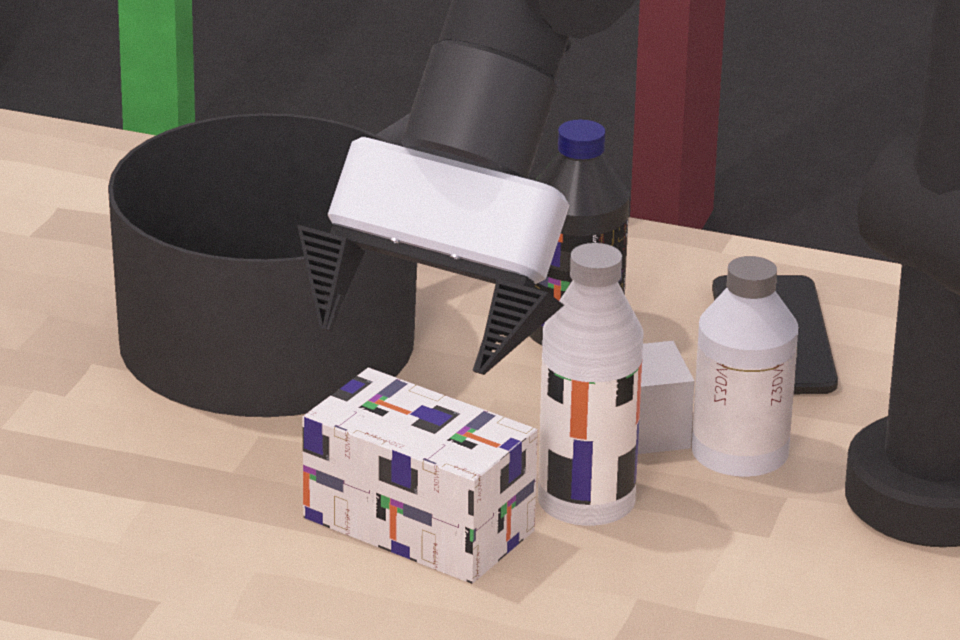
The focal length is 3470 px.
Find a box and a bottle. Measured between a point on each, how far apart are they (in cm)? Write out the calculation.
Box: at (419, 474), depth ≈ 203.1 cm
Bottle: at (745, 374), depth ≈ 211.4 cm
Offset across the image ≈ 20.5 cm
Depth offset = 211.4 − 203.1 = 8.3 cm
Total distance = √(offset across the image² + depth offset²) = √(20.5² + 8.3²) = 22.1 cm
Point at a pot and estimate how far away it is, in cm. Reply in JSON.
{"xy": [247, 307], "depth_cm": 215.7}
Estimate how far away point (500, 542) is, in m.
2.06
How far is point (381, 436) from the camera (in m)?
2.05
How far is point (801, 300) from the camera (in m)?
2.32
